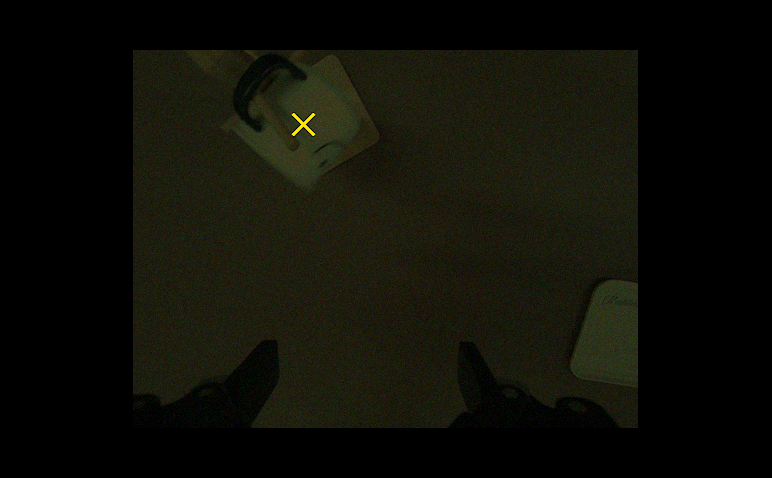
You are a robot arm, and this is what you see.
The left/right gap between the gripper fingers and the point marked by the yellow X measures 0.065 m to the left.
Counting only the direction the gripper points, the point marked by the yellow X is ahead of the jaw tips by 0.118 m.
